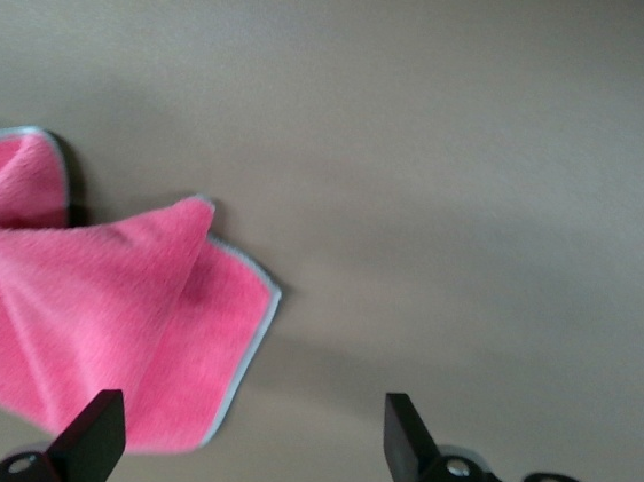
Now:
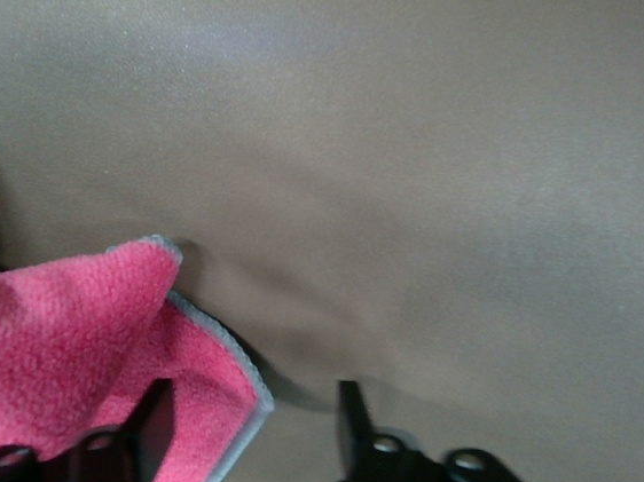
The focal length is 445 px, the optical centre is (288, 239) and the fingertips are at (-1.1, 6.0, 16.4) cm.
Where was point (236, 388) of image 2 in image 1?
[255, 293]
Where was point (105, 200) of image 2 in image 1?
[161, 177]
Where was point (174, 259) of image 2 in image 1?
[210, 208]
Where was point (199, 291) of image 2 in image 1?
[227, 231]
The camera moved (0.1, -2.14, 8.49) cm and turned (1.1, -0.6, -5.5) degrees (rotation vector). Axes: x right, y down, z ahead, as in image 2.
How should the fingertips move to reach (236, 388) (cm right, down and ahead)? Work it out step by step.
Match in image 1: (255, 293)
Lens distortion: small
With the camera's turn undone = (255, 293) rotated by (-1.1, 0.6, 5.5) degrees = (254, 298)
Shift in y = 298 - 388 = -90 px
Pixels from centre = 298 - 239 = 59 px
Depth = (focal length * move down - pixels from centre * move ahead) / shift = (445 * (-2.14) - 59 * 8.49) / (-90) = (-952.3 - 500.91) / (-90) = -1453.21 / (-90) = 16.1 cm
Right of the camera = (x - centre x) * depth / focal length = (236 - 288) * 16.1 / 445 = -1.9 cm
Down from the camera = (y - centre y) * depth / focal length = (388 - 239) * 16.1 / 445 = 5.4 cm
From the fingertips = (right, down, depth) - fingertips = (-1.9, 5.4, 16.1) - (-1.1, 6.0, 16.4) = (-0.8, -0.6, -0.3) cm
Between the fingers? yes
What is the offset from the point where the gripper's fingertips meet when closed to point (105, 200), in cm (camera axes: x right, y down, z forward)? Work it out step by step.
Match in image 1: (161, 177)
Lens distortion: small
With the camera's turn undone = (161, 177) rotated by (-1.1, 0.6, 5.5) degrees = (172, 174)
Shift in x = 172 - 105 = 67 px
Pixels from centre = 172 - 288 = -116 px
Depth = (focal length * move right - pixels from centre * move ahead) / shift = (445 * 0.1 - (-116) * 8.49) / 67 = (44.5 - (-984.84)) / 67 = 1029.34 / 67 = 15.4 cm
Right of the camera = (x - centre x) * depth / focal length = (105 - 288) * 15.4 / 445 = -6.3 cm
Down from the camera = (y - centre y) * depth / focal length = (200 - 239) * 15.4 / 445 = -1.3 cm
From the fingertips = (right, down, depth) - fingertips = (-6.3, -1.3, 15.4) - (-1.1, 6.0, 16.4) = (-5.2, -7.3, -1.0) cm
Between the fingers? no
